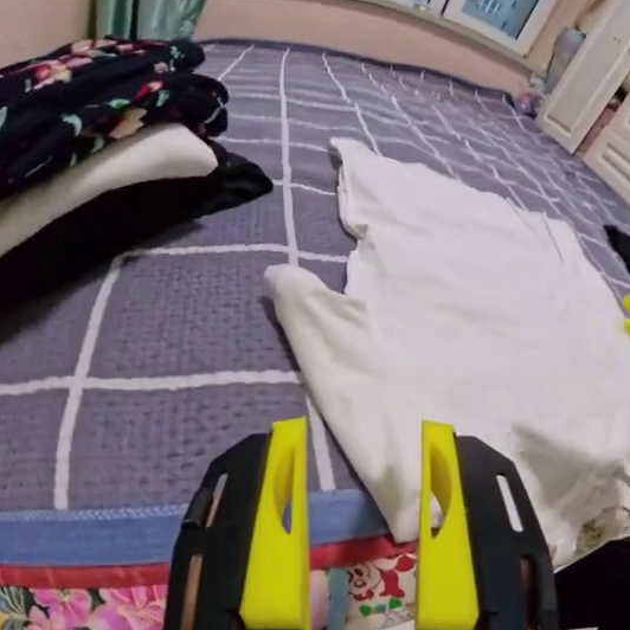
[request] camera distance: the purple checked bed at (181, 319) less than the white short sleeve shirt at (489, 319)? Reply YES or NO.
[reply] YES
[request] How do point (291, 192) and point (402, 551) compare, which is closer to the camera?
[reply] point (402, 551)
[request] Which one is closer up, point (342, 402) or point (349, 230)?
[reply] point (342, 402)
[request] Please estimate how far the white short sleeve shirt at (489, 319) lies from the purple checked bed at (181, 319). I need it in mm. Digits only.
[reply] 439
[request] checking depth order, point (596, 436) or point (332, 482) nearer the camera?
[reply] point (332, 482)
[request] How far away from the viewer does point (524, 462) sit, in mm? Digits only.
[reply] 314
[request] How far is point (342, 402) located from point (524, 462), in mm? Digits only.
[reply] 234
